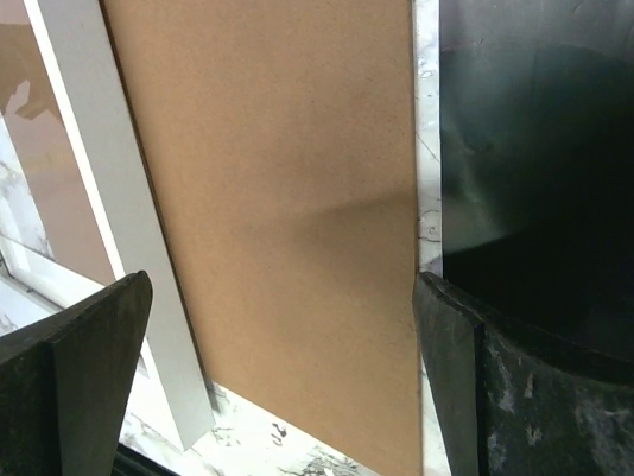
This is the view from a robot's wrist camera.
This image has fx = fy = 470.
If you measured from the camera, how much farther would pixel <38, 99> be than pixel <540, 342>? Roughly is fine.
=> about 172 mm
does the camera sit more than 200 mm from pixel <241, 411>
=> yep
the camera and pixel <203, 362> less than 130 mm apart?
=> nope
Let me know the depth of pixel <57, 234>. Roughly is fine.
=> about 331 mm
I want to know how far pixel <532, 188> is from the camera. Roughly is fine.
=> about 118 mm
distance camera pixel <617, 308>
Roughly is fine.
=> about 118 mm
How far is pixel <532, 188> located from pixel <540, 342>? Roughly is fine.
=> about 45 mm
